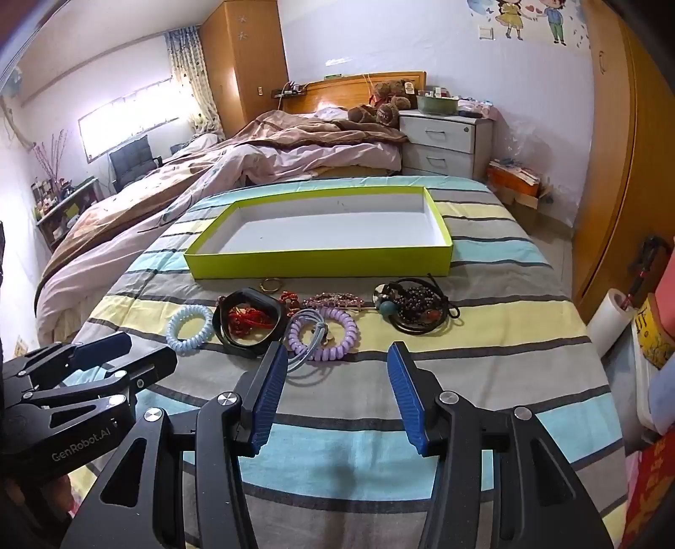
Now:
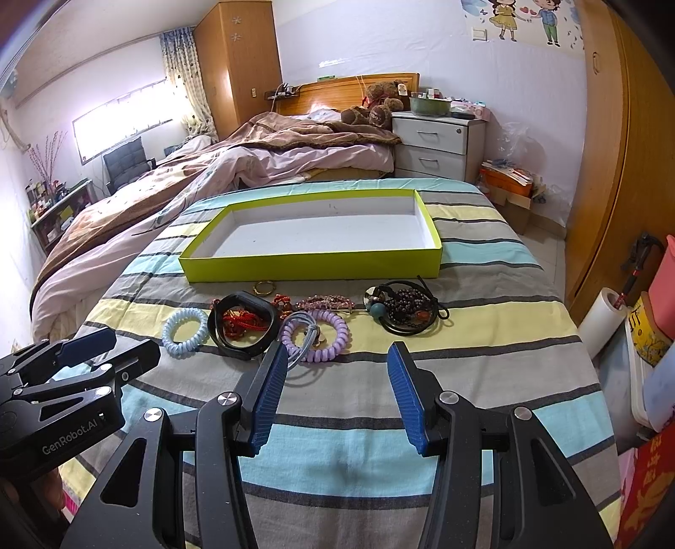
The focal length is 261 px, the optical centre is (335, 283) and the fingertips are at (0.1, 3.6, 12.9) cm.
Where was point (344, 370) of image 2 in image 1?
[352, 369]
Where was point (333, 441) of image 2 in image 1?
[340, 443]
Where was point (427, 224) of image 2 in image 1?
[436, 221]
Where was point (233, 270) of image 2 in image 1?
[240, 266]
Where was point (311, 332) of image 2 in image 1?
[319, 331]
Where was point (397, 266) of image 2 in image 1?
[407, 263]
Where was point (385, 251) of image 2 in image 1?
[395, 248]
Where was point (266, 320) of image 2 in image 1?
[272, 317]
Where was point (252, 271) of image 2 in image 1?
[259, 267]
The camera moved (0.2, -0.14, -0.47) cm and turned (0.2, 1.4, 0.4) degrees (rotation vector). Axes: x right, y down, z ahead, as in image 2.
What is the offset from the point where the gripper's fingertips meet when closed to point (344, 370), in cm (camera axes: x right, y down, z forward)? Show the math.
Match in image 1: (352, 369)
Lens distortion: small
Without the rotation = (352, 369) rotated by (-0.2, -1.4, -0.4) degrees = (346, 370)
Shift in x = 346 − 344 = 2 px, too small to triangulate
Depth by eye ≈ 17.6 cm
Right of the camera ≈ 0.6 cm
Down from the camera ≈ 6.1 cm
From the fingertips = (right, down, depth) − fingertips = (0.6, 6.1, 17.6) − (0.1, 3.6, 12.9) = (0.5, 2.5, 4.7) cm
Between the fingers? no
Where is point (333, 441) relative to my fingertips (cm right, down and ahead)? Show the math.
Match in image 1: (340, 443)
Lens distortion: too large to triangulate
Depth by eye ≈ 13.5 cm
Right of the camera ≈ -0.1 cm
Down from the camera ≈ 9.5 cm
From the fingertips = (right, down, depth) − fingertips = (-0.1, 9.5, 13.5) − (0.1, 3.6, 12.9) = (-0.2, 5.9, 0.6) cm
Between the fingers? no
